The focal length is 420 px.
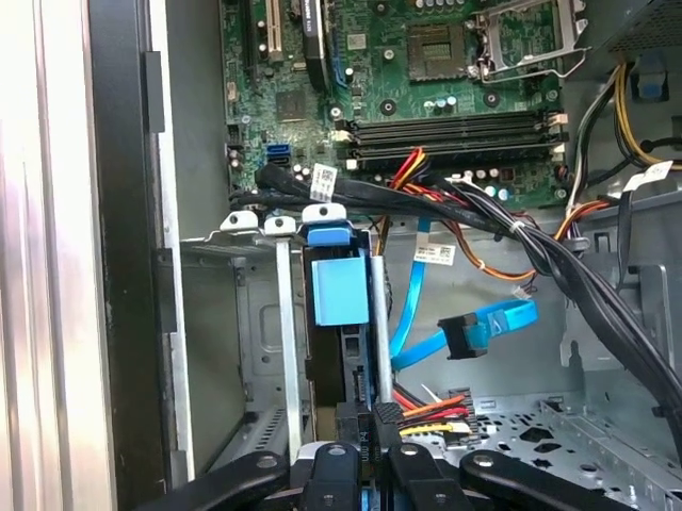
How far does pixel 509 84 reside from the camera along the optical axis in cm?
30.5

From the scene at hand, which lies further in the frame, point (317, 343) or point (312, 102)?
point (312, 102)

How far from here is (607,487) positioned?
20.2cm

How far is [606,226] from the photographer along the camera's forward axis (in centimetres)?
25.4

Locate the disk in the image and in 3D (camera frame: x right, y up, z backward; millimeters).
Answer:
(341, 291), at (1, -12, -168)

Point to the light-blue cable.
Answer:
[501,317]

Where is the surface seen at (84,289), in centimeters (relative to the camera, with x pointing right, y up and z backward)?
(-20.2, -2.3, -33.4)

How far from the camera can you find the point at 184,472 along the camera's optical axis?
0.16 m

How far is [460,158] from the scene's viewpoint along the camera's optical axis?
286 millimetres

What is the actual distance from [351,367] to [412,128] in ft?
0.64

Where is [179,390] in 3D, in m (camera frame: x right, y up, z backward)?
(-0.060, -0.049, -0.158)

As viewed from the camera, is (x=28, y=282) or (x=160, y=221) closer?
(x=160, y=221)

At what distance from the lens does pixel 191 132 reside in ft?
0.77

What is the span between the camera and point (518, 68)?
300mm

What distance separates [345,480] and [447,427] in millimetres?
93

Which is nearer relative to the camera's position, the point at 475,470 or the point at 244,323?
the point at 475,470

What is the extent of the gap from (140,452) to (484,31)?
329 mm

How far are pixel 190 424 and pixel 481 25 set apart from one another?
31.6 centimetres

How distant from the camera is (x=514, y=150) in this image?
0.28 metres
